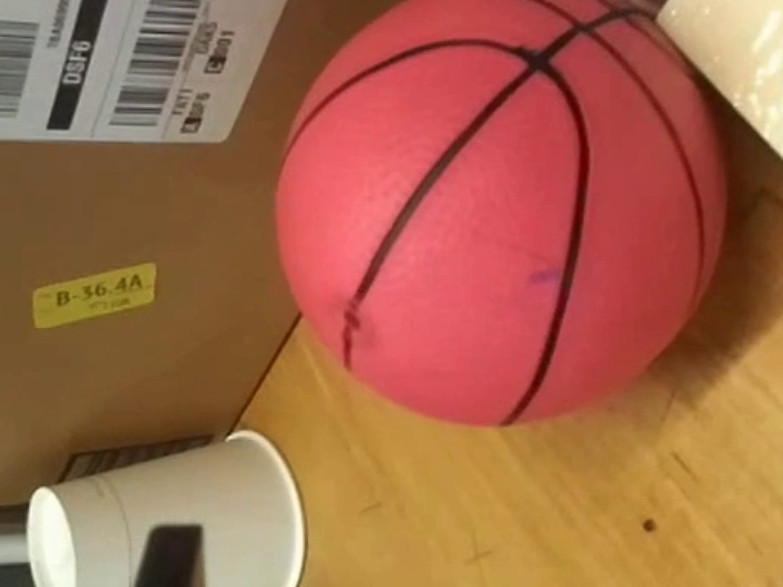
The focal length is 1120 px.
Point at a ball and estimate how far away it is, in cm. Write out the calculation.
Pixel: (504, 204)
Edges: (278, 229), (724, 170)
Size in the image = sqrt((724 - 278)^2 + (229 - 170)^2) = 450 px
Real size: about 11.2 cm
Depth = focal length * real size / size in the image = 1120 * 11.2 / 450 = 27.9 cm
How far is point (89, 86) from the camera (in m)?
0.34
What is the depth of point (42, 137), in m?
0.35
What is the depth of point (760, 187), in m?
0.31
